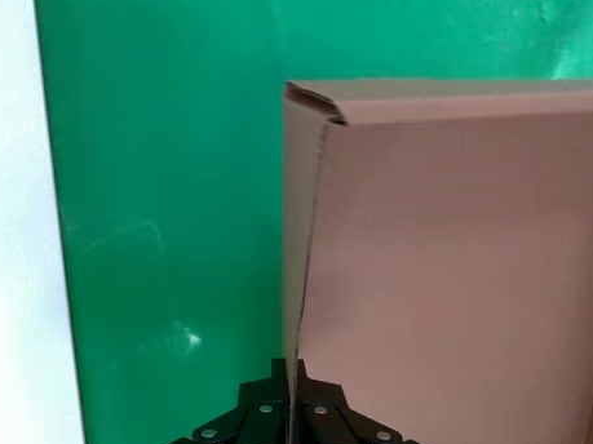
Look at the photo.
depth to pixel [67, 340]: 202 millimeters
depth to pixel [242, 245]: 252 millimeters
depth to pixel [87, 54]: 217 millimeters
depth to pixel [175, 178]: 235 millimeters
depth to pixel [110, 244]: 216 millimeters
